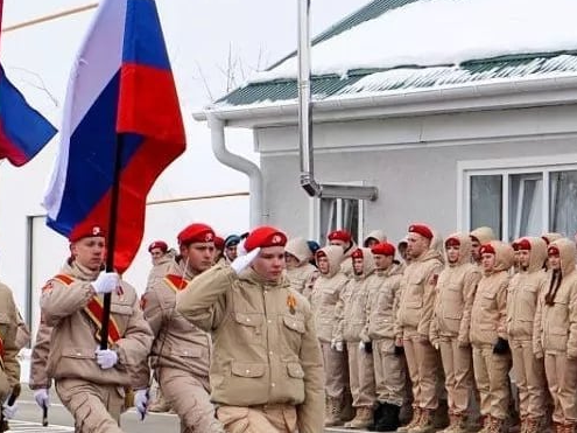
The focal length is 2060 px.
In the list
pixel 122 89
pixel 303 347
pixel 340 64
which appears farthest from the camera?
pixel 340 64

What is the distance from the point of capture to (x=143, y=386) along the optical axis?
12.6 m

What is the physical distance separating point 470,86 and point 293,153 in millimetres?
4019

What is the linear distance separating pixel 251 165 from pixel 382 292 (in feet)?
13.3

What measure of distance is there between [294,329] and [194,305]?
21.5 inches

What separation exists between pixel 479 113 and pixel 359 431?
3.74m

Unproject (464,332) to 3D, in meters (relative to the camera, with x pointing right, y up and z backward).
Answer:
(1.77, -1.16, -20.75)

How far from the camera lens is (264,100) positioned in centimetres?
2539

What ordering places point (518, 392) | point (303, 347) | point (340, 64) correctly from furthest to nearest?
point (340, 64), point (518, 392), point (303, 347)

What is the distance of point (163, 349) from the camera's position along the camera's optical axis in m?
12.6

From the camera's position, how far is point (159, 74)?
516 inches

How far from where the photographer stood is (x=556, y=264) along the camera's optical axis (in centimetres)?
2006

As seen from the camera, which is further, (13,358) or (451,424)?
(451,424)

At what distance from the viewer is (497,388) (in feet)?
67.5

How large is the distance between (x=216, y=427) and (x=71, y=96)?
2619mm

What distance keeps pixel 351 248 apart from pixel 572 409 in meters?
4.33

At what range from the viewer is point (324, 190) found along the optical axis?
23.9 metres

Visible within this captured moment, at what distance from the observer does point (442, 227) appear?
923 inches

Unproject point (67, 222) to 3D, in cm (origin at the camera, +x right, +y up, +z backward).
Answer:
(-138, -4, -1291)

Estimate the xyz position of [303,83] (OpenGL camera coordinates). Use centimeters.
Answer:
(17, 151, -2352)

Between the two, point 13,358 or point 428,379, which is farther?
point 428,379

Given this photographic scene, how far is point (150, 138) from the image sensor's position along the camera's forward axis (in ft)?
42.9

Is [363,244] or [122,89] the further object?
[363,244]
